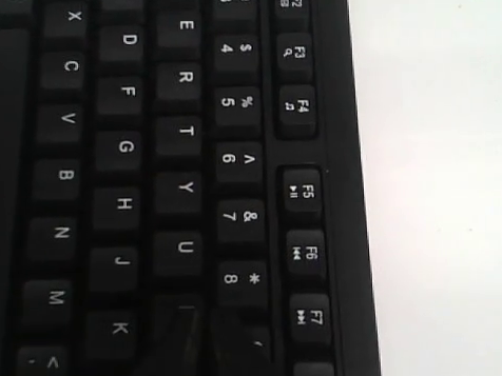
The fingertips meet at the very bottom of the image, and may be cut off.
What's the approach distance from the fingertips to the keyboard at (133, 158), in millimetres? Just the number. 61
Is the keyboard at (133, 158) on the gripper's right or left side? left
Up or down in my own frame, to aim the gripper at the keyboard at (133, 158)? up
